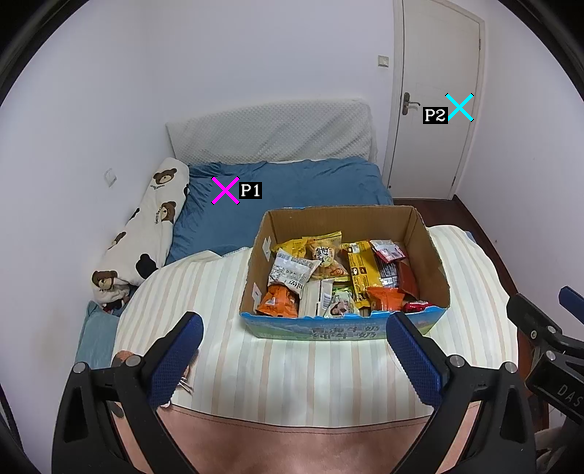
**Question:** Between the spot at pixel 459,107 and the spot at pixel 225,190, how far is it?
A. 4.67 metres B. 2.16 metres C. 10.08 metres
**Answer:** B

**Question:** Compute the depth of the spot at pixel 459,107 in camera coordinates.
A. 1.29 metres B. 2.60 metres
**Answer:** A

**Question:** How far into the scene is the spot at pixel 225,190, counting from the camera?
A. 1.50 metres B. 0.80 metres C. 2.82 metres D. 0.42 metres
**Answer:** A

